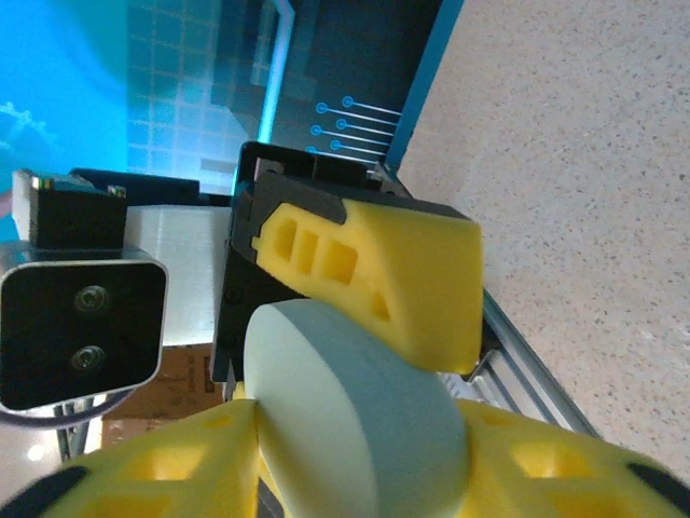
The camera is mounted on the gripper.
The surface at 129,17 vs the surface at 563,196, which is nearer the lens?
A) the surface at 129,17
B) the surface at 563,196
B

how far away is the surface at 642,377 from the camera in this shot
A) 12.4 inches
B) 27.0 inches
A

Would the surface at 466,225 be farther from the viewpoint than the surface at 488,352?
A) No
B) Yes
A

